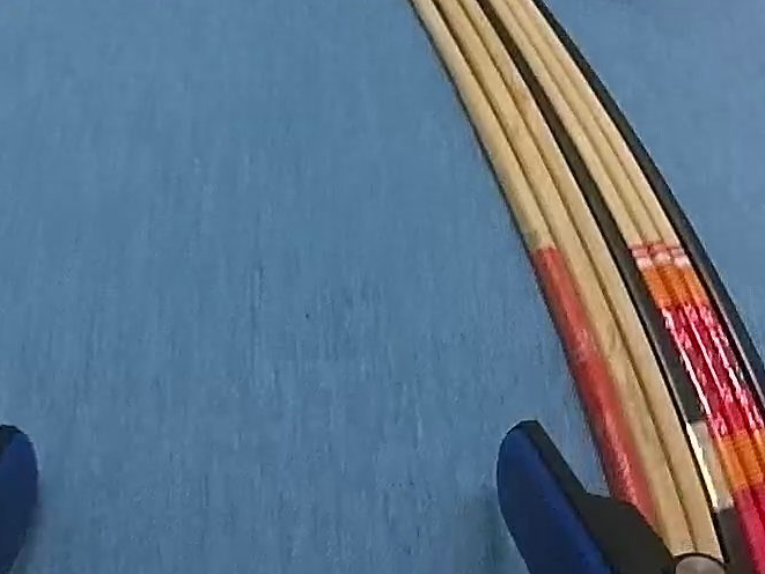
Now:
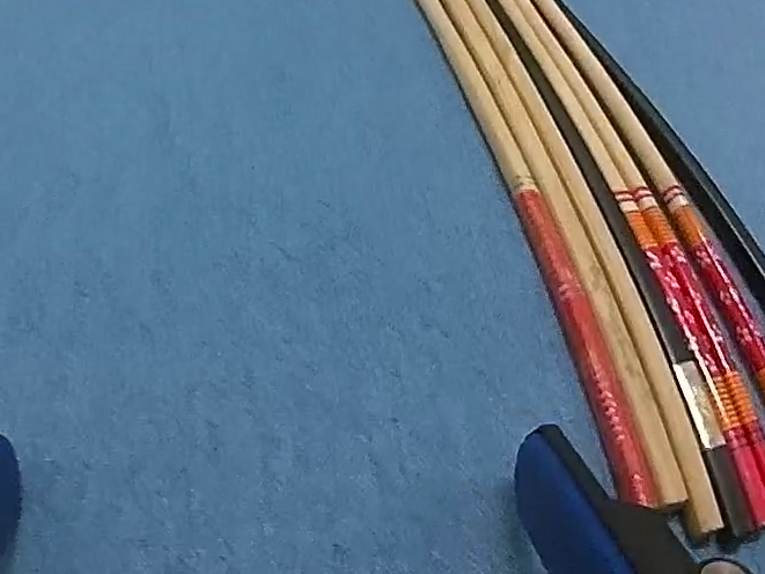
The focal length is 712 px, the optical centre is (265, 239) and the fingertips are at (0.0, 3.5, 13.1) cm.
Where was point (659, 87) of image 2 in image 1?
[666, 130]
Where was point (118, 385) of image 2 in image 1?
[127, 444]
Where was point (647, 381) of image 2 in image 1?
[661, 444]
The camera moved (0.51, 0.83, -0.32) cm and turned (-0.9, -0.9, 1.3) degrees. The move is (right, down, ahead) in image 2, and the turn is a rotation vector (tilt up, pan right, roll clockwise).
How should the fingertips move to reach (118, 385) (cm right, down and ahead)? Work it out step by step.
In image 1: (127, 444)
Lens distortion: small
With the camera's turn undone = (127, 444) rotated by (0.9, 0.9, -1.3) degrees = (144, 434)
Shift in y = 434 - 385 = 49 px
Pixels from centre = 434 - 239 = 195 px
Depth = (focal length · move down - pixels from centre · move ahead) / shift = (712 · 0.83 - 195 · (-0.32)) / 49 = (590.96 - (-62.4)) / 49 = 653.36 / 49 = 13.3 cm
Right of the camera = (x - centre x) · depth / focal length = (118 - 265) · 13.3 / 712 = -2.7 cm
Down from the camera = (y - centre y) · depth / focal length = (385 - 239) · 13.3 / 712 = 2.7 cm
Offset = (right, down, depth) - fingertips = (-2.7, 2.7, 13.3) - (0.0, 3.5, 13.1) = (-2.7, -0.8, 0.2) cm
Between the fingers? maybe
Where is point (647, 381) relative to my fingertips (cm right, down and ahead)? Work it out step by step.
In image 1: (661, 444)
Lens distortion: too large to triangulate
Depth ≈ 12.9 cm
Right of the camera ≈ 7.8 cm
Down from the camera ≈ 2.9 cm
Offset = (right, down, depth) - fingertips = (7.8, 2.9, 12.9) - (0.0, 3.5, 13.1) = (7.8, -0.6, -0.2) cm
Between the fingers? no
